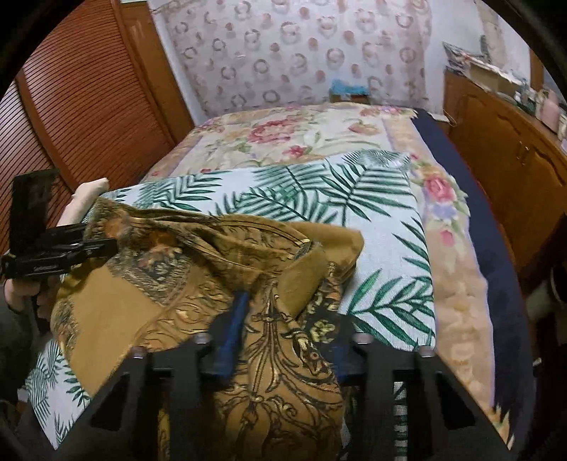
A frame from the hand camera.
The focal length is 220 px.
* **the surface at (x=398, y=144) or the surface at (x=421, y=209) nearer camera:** surface at (x=421, y=209)
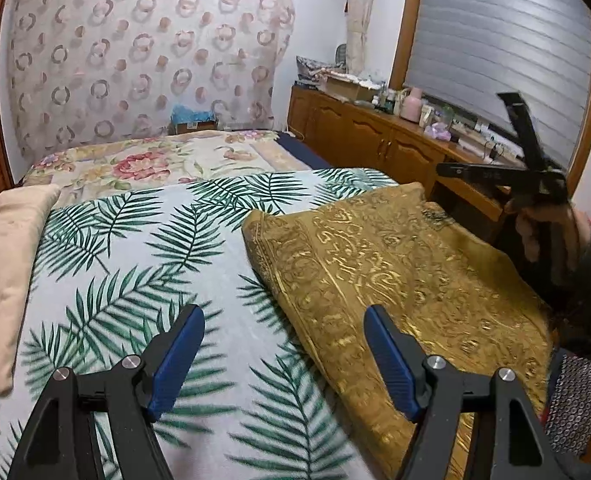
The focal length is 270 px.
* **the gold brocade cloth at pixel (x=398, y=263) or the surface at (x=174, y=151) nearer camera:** gold brocade cloth at pixel (x=398, y=263)
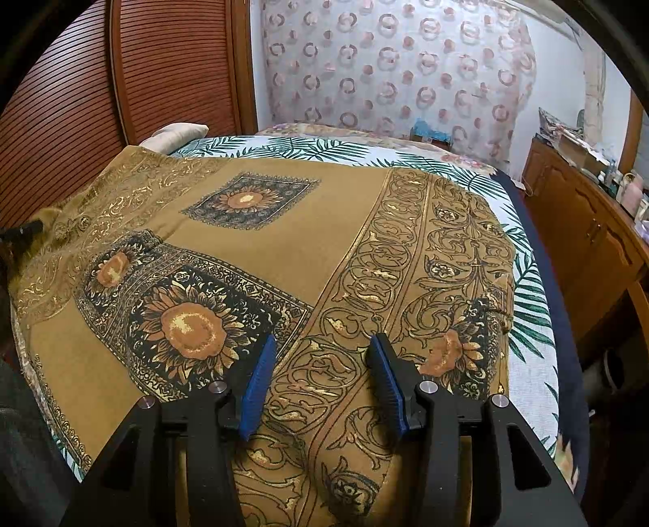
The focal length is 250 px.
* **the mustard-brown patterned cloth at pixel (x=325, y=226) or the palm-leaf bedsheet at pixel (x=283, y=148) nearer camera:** mustard-brown patterned cloth
